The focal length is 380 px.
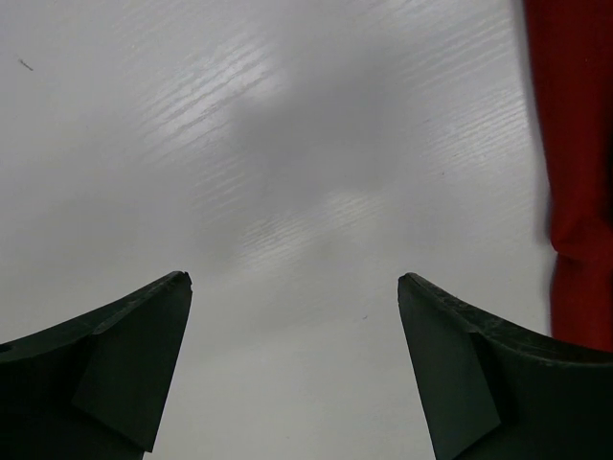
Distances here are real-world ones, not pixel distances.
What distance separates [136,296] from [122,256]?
0.410 feet

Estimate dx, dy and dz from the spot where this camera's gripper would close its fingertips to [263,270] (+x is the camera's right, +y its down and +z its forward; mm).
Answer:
(-22, 5, 77)

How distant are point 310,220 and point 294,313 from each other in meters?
0.07

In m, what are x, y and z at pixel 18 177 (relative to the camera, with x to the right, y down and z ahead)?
(-0.157, -0.031, 0.201)

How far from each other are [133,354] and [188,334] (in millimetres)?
153

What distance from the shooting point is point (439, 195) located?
0.681ft

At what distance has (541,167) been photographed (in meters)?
0.20

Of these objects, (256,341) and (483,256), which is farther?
(256,341)

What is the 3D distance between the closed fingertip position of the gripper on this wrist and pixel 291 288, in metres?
0.09

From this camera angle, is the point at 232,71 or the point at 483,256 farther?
the point at 483,256

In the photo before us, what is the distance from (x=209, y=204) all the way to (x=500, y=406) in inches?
6.82

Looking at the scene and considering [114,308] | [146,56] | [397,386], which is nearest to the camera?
[114,308]

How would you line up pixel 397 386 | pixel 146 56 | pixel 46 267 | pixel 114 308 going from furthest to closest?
1. pixel 397 386
2. pixel 46 267
3. pixel 146 56
4. pixel 114 308

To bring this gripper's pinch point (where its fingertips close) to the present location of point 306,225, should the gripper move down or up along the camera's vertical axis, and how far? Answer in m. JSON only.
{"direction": "up", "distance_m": 0.022}

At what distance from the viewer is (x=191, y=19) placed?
170 millimetres

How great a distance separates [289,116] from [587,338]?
0.24 metres

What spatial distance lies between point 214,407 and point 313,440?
83 millimetres

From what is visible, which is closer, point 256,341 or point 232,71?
point 232,71

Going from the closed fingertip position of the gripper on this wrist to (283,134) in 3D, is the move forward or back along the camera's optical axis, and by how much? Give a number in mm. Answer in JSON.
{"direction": "forward", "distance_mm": 44}

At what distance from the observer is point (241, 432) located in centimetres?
28.8

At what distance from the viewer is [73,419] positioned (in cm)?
7.6

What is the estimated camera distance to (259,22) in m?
0.17

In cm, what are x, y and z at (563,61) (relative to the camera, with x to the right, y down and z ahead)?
(12.0, -8.2, 17.5)

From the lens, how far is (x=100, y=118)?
7.42 inches

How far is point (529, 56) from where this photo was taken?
7.02 inches

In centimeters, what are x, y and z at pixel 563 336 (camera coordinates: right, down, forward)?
(16.7, 6.7, 24.4)

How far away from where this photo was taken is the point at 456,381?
0.301 feet
